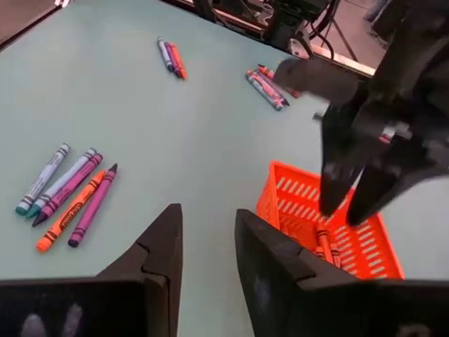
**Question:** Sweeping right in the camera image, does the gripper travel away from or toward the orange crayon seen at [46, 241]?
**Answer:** away from

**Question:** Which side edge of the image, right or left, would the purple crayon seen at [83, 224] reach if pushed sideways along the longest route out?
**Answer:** right

